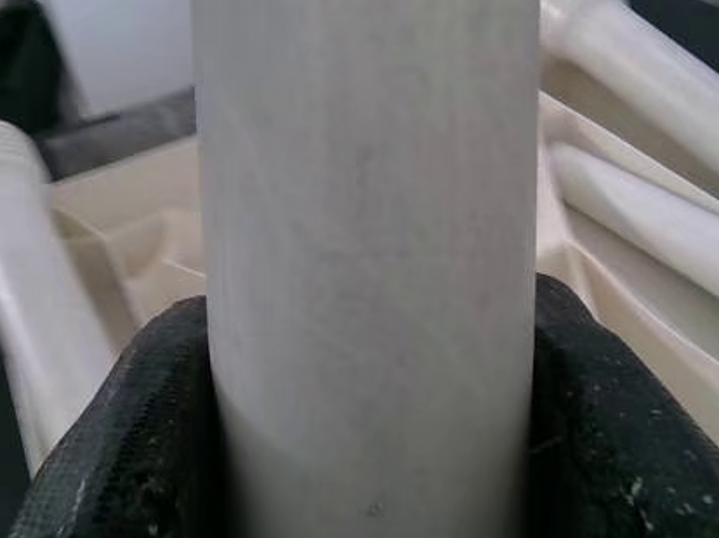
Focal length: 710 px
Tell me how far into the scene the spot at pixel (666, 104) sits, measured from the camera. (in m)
Approx. 0.311 m

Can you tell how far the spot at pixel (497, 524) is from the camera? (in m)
Approx. 0.072 m

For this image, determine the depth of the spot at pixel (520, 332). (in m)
Approx. 0.068 m

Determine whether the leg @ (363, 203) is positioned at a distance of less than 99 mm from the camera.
Yes

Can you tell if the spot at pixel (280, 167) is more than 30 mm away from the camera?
Yes

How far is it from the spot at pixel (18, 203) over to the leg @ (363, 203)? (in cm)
Approx. 27.3 cm

